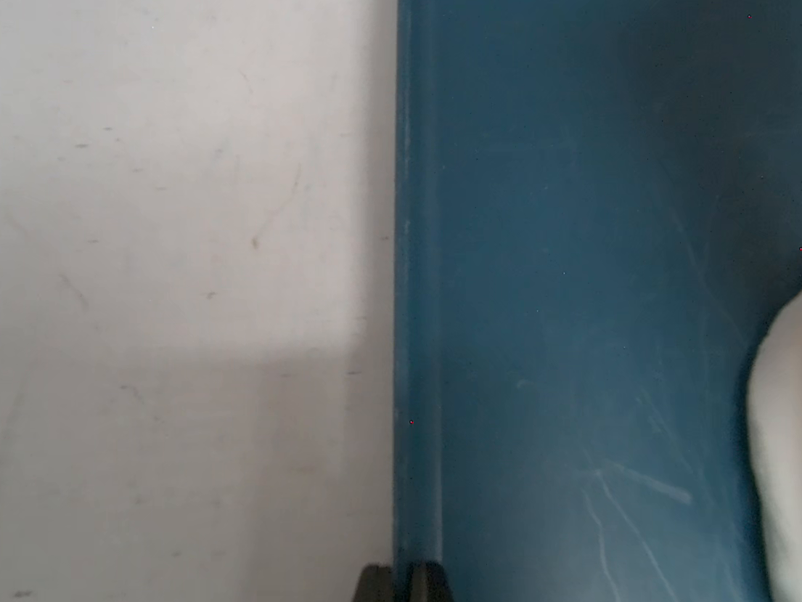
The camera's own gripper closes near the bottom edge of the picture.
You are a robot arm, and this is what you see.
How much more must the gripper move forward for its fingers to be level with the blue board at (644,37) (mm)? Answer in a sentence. The forward distance from the fingertips along the tool axis to the blue board at (644,37) is 63 mm.
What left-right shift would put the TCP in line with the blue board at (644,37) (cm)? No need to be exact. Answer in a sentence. The side offset from the fingertips to the blue board at (644,37) works out to 5 cm right.
